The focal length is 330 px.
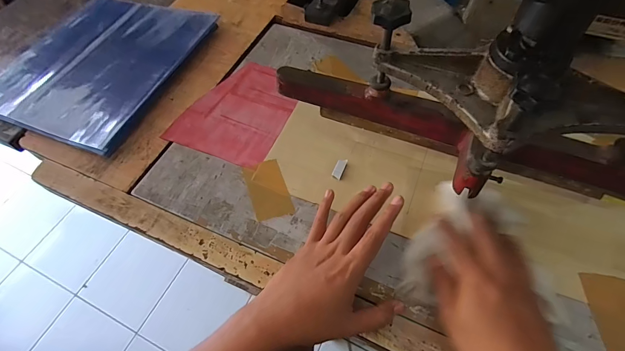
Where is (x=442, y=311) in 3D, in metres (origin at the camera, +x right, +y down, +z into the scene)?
(0.124, 0.129, 0.310)

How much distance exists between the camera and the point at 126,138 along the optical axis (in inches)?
18.48

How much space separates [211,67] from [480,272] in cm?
49.2

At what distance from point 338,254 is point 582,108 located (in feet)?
0.82

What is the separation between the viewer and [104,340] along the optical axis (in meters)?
1.31

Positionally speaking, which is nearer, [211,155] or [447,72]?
[447,72]

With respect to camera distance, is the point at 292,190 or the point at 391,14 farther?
the point at 292,190

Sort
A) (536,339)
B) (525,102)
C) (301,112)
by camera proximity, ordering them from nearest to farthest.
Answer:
(525,102), (536,339), (301,112)

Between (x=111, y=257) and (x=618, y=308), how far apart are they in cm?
151.8

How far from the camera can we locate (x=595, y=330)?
321 mm

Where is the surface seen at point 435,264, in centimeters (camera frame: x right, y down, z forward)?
(12.7, 9.2, 33.7)

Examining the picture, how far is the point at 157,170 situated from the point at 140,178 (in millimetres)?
24

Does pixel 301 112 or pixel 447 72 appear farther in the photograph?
pixel 301 112

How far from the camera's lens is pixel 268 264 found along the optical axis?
37.2cm

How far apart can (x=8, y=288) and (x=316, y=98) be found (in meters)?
1.63

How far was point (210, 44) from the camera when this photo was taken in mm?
580

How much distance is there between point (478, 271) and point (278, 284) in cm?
18.9

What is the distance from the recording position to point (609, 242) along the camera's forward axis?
14.46 inches

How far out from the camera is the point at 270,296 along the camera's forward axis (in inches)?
12.53

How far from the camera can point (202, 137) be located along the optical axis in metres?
0.47

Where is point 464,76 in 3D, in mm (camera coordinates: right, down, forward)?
(143, -93, 307)

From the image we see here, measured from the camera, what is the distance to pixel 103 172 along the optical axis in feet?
1.47

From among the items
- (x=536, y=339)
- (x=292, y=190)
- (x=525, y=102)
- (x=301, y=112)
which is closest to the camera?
(x=525, y=102)
